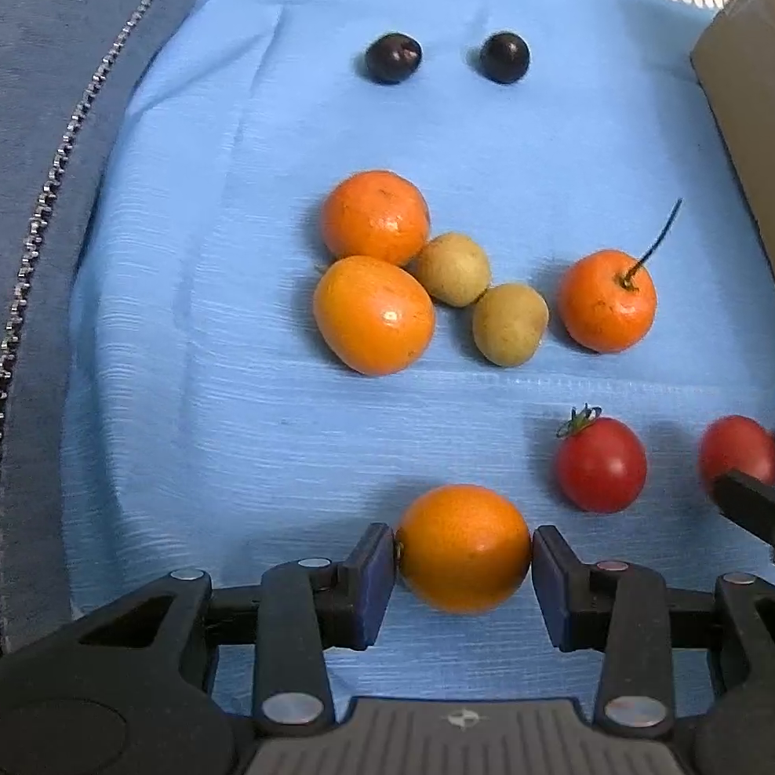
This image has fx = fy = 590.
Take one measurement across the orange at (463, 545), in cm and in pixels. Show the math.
Actual span: about 3.3 cm
Opposite edges: (463, 485), (463, 613)
Span in pixels = 613 - 485 = 128 px
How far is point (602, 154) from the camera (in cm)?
27.1
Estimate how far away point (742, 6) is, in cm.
27.1
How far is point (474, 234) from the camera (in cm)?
23.2
